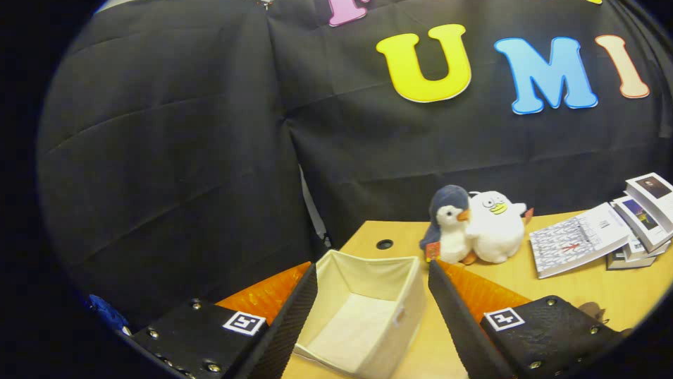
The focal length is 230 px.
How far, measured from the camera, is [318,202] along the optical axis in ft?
3.50

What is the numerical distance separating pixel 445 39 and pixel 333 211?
915mm

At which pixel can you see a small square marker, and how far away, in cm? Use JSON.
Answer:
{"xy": [243, 322], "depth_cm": 7.3}

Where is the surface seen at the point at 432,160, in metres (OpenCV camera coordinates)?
(0.327, -0.112, 0.739)

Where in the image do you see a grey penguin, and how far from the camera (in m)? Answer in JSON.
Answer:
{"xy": [448, 225], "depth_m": 0.447}

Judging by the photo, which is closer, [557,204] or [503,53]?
[503,53]

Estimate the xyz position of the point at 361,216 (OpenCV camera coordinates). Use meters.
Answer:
(0.105, 0.131, 0.970)

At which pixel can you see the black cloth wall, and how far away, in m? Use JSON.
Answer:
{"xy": [196, 137], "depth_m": 0.653}

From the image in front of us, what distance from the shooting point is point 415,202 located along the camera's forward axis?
2.712ft

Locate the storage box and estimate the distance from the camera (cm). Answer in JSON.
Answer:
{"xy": [366, 314], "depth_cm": 43.5}

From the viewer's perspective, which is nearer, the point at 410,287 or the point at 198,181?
the point at 410,287

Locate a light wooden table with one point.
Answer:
(577, 296)

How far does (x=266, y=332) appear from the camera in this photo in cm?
7.5

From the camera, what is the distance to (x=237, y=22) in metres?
0.65

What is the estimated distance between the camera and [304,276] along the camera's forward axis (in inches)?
5.09

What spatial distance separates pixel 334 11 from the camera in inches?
26.35

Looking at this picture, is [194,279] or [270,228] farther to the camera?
[270,228]

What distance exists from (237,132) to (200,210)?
0.34 metres

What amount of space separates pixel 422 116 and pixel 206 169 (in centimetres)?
75.7

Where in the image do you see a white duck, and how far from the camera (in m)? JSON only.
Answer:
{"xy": [497, 225], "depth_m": 0.407}

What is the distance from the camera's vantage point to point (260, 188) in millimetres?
864

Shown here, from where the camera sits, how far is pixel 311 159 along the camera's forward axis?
97.9 cm

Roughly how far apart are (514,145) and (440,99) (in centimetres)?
31.1
